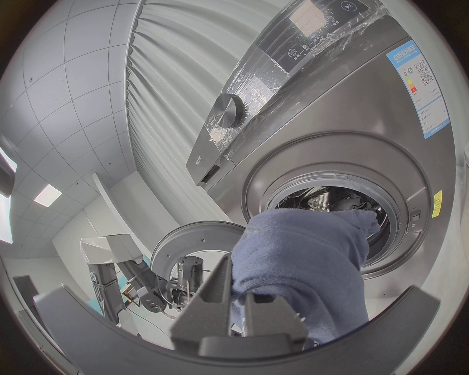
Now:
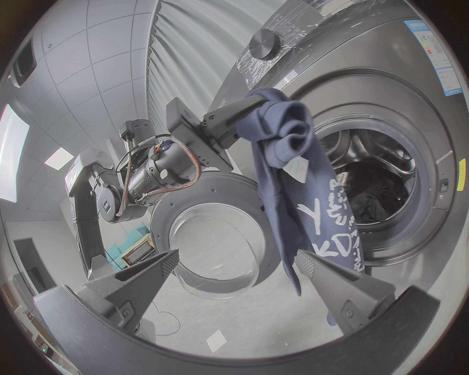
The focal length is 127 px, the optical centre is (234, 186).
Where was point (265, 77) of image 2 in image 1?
[233, 143]
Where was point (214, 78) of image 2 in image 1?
[191, 112]
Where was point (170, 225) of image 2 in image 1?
[169, 272]
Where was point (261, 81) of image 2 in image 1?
[230, 146]
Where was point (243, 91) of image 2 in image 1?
[215, 154]
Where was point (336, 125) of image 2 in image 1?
[302, 184]
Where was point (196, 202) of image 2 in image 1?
[189, 251]
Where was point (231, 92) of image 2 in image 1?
[204, 151]
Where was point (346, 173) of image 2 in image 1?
[325, 194]
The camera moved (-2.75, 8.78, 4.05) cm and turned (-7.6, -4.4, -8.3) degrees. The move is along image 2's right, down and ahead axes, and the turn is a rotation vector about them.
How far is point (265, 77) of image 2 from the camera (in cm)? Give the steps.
Same point in image 1: (233, 143)
Lens distortion: too large to triangulate
Depth by eye ~ 18.3 cm
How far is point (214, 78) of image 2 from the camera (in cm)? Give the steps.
Same point in image 1: (191, 112)
Lens distortion: too large to triangulate
Depth by eye ~ 80.6 cm
